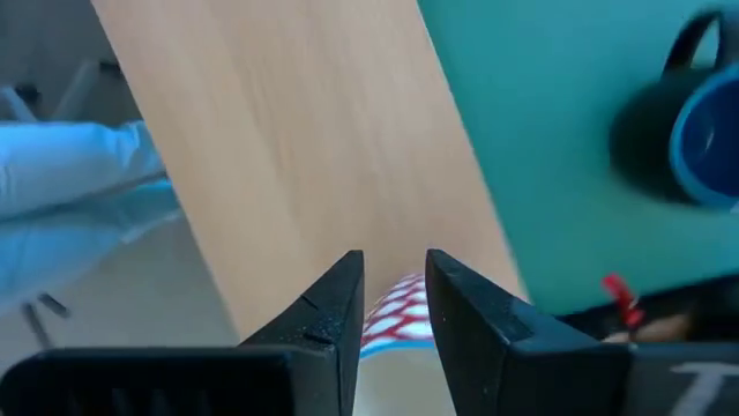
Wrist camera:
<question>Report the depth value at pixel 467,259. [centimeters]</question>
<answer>Somewhere near 23.3 cm.</answer>
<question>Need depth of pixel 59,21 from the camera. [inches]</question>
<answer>Close to 53.9 in.</answer>
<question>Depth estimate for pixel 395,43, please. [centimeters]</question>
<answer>About 21.7 cm from the camera.</answer>
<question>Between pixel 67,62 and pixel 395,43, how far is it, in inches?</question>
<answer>Straight line: 66.6 in.</answer>
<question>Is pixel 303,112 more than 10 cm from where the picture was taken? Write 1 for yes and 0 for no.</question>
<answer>1</answer>
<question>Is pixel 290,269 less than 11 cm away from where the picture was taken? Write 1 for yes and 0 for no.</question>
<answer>0</answer>
